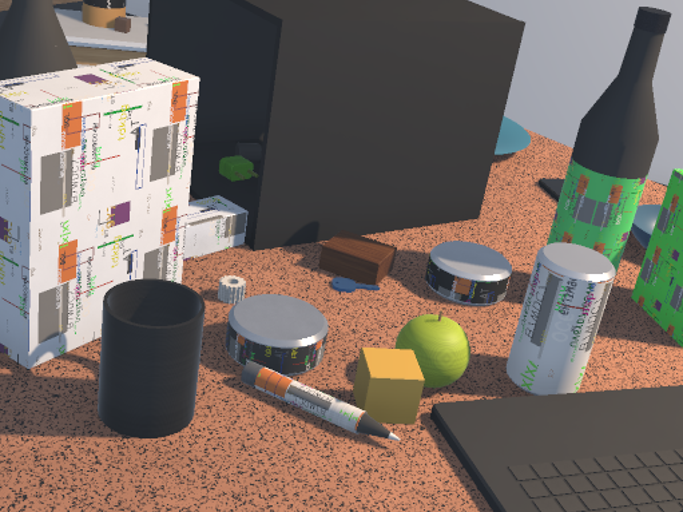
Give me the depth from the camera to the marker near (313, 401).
It's about 74.6 centimeters away.

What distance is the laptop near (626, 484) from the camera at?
Depth: 71.4 centimeters.

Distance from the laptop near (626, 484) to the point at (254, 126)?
The distance is about 73.1 centimeters.

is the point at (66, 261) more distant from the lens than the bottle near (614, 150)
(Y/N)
N

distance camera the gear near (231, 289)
Estimated at 88.6 centimeters.

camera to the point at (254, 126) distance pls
It's roughly 127.3 centimeters from the lens.

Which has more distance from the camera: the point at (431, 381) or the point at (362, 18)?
The point at (362, 18) is the more distant one.

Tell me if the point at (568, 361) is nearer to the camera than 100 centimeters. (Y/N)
Y

